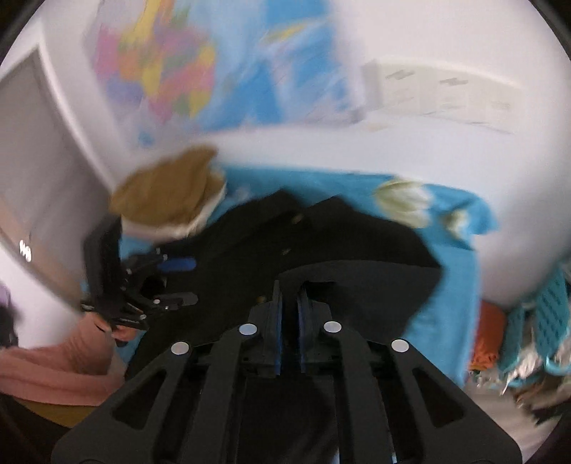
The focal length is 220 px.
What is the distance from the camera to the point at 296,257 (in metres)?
0.345

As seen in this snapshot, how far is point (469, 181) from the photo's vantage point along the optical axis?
28.4 cm

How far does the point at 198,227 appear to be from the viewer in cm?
48.2

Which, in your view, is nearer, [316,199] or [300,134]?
[300,134]

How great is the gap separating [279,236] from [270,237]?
0.053 feet

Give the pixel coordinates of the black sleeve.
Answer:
(357, 286)

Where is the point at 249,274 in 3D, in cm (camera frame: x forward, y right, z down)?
(34.5, -5.8, 7.2)

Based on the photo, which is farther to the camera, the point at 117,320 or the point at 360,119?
the point at 360,119

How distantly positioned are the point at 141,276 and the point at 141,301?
6.7 cm

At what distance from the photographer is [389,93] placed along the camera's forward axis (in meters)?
0.257

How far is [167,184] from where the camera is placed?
458 millimetres

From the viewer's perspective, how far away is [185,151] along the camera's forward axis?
53.2cm

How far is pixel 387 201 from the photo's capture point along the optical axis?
395 millimetres

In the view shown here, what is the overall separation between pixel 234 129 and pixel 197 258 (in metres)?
0.288

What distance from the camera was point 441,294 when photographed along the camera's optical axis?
26.4 centimetres

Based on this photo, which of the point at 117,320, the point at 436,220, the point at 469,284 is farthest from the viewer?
the point at 436,220

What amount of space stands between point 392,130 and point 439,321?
11.96 inches

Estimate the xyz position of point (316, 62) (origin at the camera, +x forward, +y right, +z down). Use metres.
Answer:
(0.268, 0.047, -0.259)
